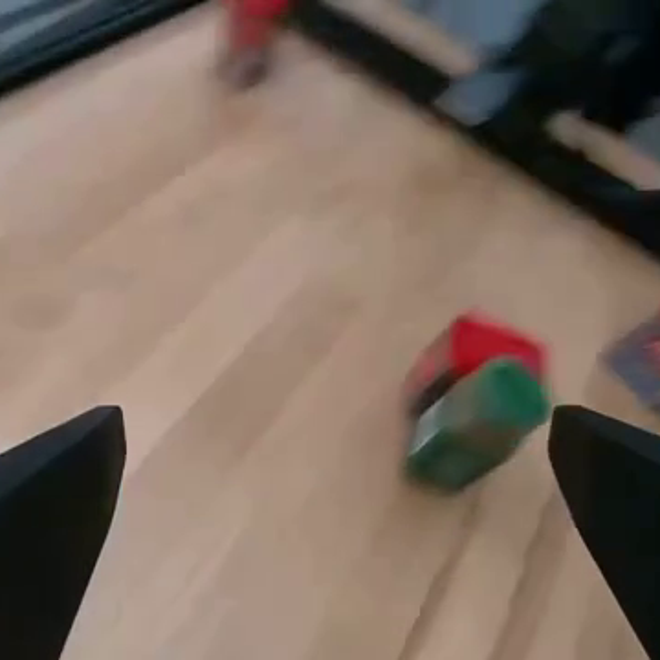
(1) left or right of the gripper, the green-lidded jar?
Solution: right
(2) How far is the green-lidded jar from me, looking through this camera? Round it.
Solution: ~32 cm
